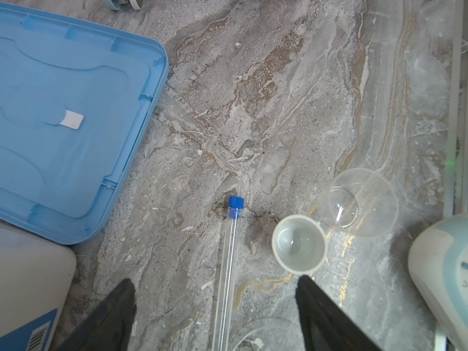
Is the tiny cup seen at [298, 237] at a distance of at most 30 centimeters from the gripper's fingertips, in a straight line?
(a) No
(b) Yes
b
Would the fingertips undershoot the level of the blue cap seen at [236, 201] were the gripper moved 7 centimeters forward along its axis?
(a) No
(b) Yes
b
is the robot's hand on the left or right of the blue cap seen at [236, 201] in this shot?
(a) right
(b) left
b
